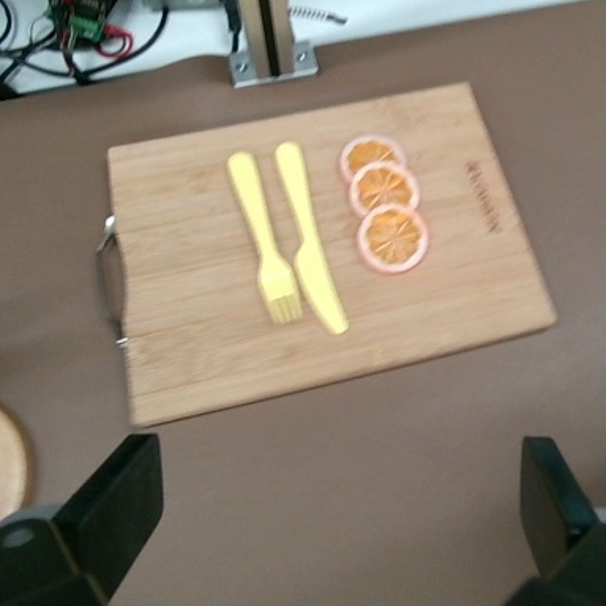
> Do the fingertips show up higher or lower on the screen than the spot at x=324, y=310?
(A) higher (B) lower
B
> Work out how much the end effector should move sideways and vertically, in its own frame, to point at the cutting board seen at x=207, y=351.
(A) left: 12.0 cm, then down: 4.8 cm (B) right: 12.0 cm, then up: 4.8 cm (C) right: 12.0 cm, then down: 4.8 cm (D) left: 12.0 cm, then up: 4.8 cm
A
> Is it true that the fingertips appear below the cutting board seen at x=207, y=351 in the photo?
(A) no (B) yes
B
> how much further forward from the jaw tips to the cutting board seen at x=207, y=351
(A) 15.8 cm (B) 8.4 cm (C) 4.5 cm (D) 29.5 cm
D
